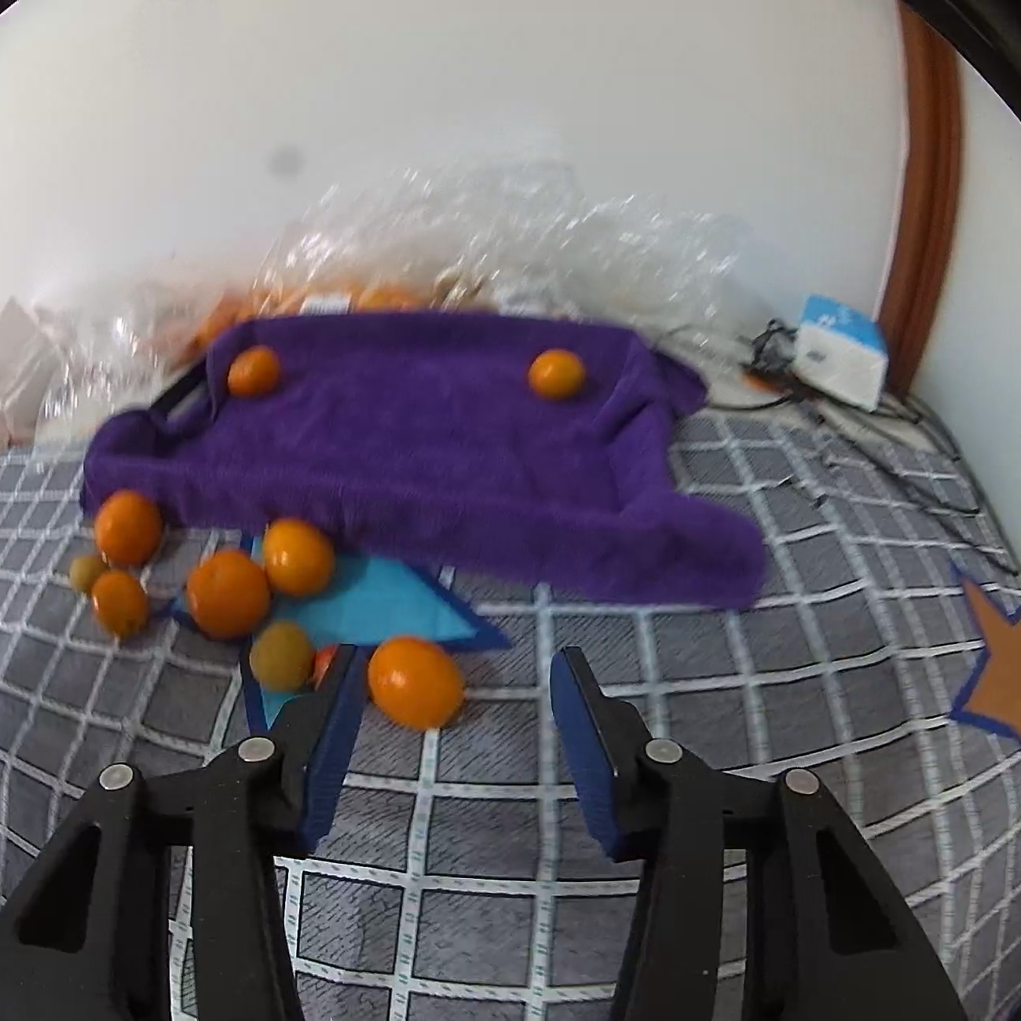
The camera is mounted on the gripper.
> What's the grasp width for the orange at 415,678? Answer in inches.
1.4
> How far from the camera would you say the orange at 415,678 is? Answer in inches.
6.3
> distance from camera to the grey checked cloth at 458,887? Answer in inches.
5.0
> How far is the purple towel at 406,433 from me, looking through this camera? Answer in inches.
11.2
